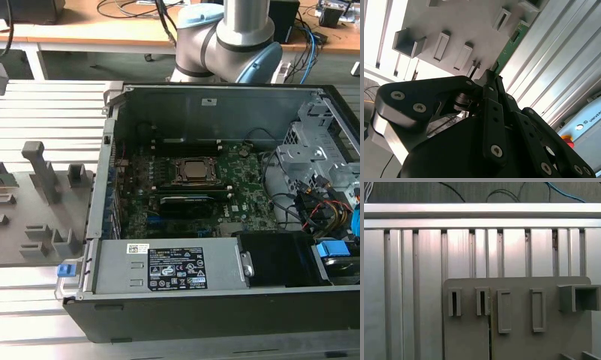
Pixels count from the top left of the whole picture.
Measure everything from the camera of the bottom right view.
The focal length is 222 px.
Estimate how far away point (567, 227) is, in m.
0.316
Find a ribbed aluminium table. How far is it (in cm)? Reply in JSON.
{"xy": [373, 317], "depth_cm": 30.6}
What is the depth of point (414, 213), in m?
0.306
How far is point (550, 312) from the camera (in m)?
0.307
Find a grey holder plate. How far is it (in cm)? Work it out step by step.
Pixel: (523, 350)
Edge pixels: (444, 339), (591, 336)
Size in pixels = √((591 − 444)² + (339 − 336)²) = 147 px
Actual size ≈ 20.6 cm
Depth = focal length × actual size / size in pixels = 222 × 20.6 / 147 = 31.1 cm
